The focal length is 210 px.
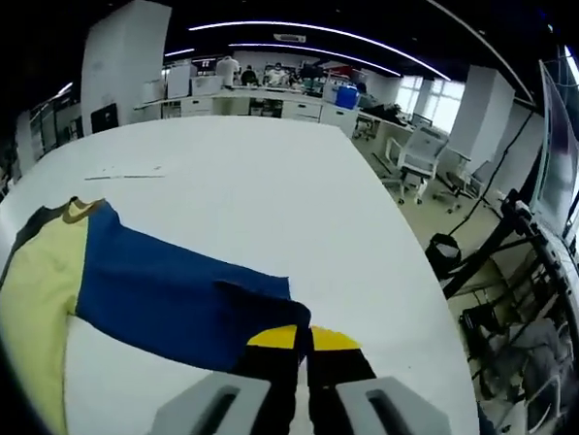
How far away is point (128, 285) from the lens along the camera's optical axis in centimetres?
15.5

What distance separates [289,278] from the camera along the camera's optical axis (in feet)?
0.669

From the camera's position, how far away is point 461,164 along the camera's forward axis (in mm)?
2249

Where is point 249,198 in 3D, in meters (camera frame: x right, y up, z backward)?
(-0.061, 0.030, -0.312)

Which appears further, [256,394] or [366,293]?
[366,293]

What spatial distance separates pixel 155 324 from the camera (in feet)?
0.442

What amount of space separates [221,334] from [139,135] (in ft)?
2.683

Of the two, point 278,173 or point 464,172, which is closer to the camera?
point 278,173

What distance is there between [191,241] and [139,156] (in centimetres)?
40.1

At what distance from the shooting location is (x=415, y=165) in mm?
1765

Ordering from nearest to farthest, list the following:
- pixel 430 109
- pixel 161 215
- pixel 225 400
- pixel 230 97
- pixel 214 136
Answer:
pixel 225 400 < pixel 161 215 < pixel 214 136 < pixel 230 97 < pixel 430 109

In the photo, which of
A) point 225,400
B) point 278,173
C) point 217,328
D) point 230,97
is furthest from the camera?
point 230,97

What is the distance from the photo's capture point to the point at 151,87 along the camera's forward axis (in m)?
1.618

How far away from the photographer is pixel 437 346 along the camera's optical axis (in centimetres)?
14.2

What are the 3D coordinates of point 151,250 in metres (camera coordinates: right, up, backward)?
(-0.163, -0.035, -0.200)

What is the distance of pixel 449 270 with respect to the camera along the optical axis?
978 millimetres

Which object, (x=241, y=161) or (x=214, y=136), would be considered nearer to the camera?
(x=241, y=161)

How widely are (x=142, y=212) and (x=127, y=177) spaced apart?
6.83 inches

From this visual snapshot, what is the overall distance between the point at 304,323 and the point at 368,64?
695.2 centimetres

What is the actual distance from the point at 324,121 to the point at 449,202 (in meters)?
2.176

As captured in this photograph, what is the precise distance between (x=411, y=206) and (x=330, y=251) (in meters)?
2.212

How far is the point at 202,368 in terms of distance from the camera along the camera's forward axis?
0.118 meters

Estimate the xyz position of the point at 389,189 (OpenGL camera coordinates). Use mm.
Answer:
(1160, 338, -2173)
